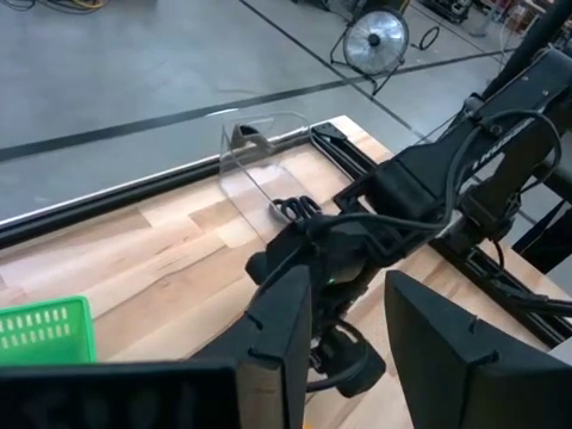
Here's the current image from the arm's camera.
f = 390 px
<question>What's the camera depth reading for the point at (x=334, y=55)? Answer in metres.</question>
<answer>3.43</answer>
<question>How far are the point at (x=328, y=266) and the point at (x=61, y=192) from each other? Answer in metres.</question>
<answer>1.63</answer>
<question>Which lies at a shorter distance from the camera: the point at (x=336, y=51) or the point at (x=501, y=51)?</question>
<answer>point at (x=336, y=51)</answer>
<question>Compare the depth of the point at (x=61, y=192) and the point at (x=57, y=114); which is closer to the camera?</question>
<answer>point at (x=61, y=192)</answer>
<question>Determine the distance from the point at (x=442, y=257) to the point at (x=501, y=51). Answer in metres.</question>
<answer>5.48</answer>
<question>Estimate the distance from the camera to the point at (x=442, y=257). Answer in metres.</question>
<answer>0.70</answer>
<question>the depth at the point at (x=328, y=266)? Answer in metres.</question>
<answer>0.31</answer>
